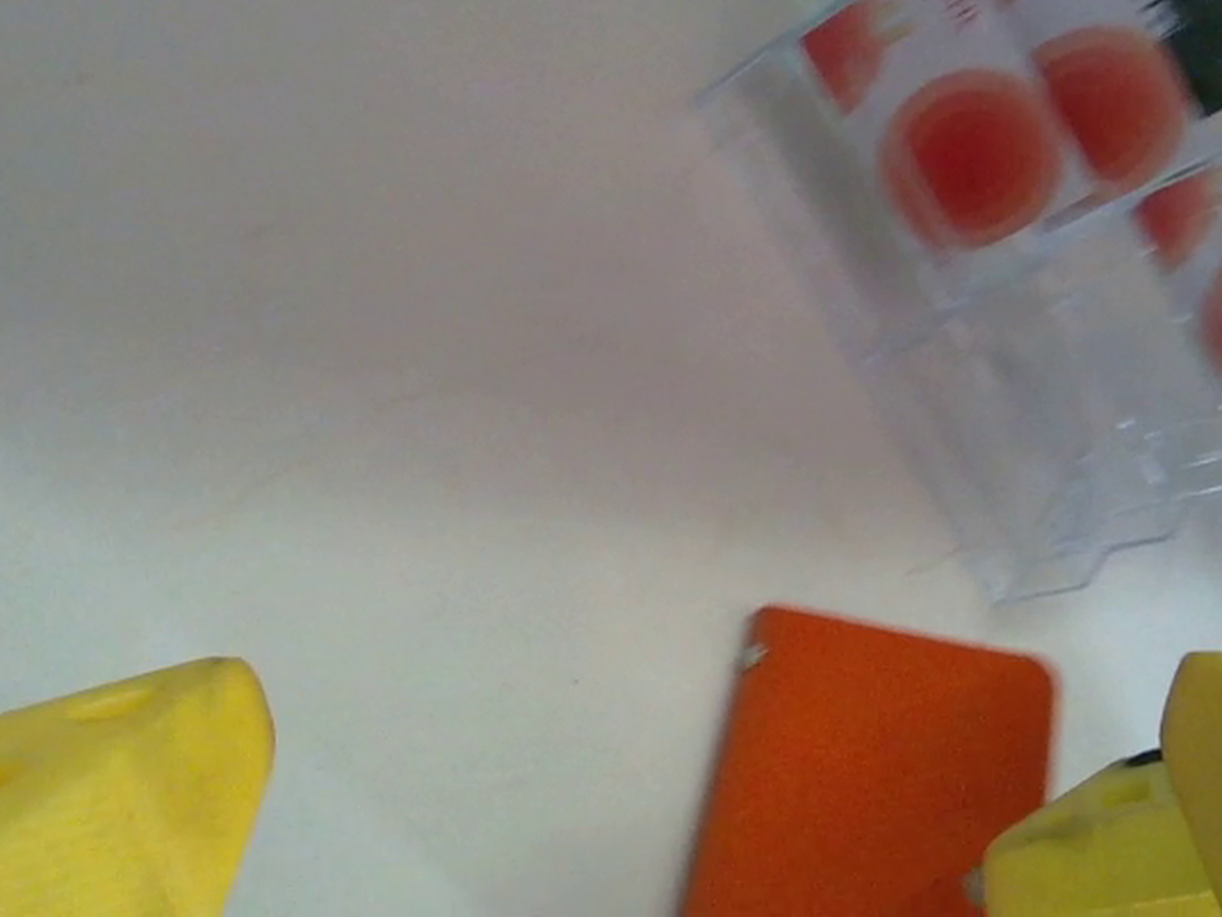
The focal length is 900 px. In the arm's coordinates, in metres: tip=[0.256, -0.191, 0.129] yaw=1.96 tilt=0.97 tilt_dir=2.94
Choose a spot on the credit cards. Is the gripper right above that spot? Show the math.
Credit cards: at (972, 153)
Going straight down, the gripper lands at: (357, 681)
Error right in the image ≈ 0.152 m
Error up in the image ≈ 0.149 m
Image right, in the arm's axes = (cos(yaw), sin(yaw)) = (cos(1.96), sin(1.96)) = (-0.379, 0.925)
Image up, in the arm's axes = (-sin(yaw), cos(yaw)) = (-0.925, -0.379)
Move = error right · image right + error up · image up = 0.152 · (-0.379, 0.925) + 0.149 · (-0.925, -0.379) = (-0.195, 0.084) m
Target = tip + move = (0.256, -0.191) + (-0.195, 0.084) = (0.061, -0.107) m
Distance to move = √((-0.195)² + 0.084²) = 0.212 m
Lined up (within 0.02 m)? 0.212 ≥ 0.02, so no
